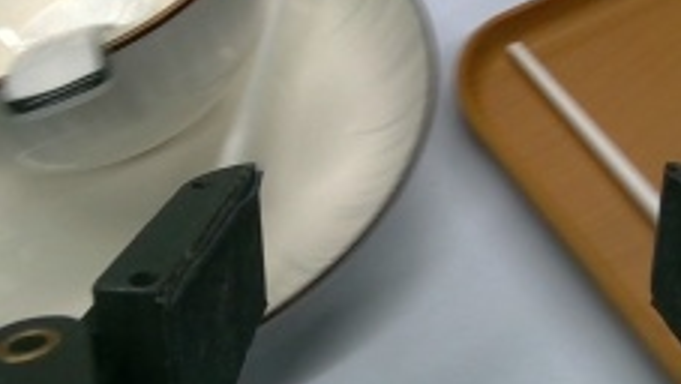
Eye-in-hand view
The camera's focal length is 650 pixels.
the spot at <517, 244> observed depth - 18.2 cm
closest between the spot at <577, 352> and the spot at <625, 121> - the spot at <577, 352>
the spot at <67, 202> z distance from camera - 19.8 cm
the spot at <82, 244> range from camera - 19.0 cm
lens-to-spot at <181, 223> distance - 8.3 cm
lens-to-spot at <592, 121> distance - 19.7 cm
